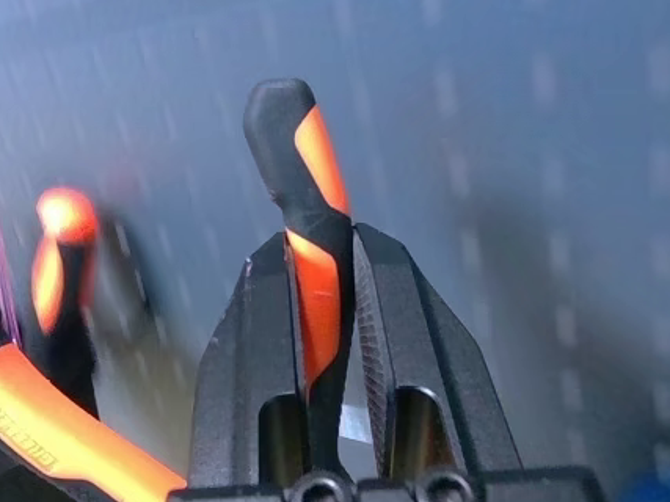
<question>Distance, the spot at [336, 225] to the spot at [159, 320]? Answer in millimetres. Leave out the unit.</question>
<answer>187</answer>
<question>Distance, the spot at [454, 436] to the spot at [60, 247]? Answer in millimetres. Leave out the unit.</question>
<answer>203</answer>
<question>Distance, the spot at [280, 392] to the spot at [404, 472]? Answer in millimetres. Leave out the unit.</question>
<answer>23</answer>
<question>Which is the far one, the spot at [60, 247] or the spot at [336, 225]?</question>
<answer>spot at [60, 247]</answer>
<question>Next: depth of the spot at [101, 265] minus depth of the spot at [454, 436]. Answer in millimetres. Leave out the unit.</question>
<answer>202</answer>
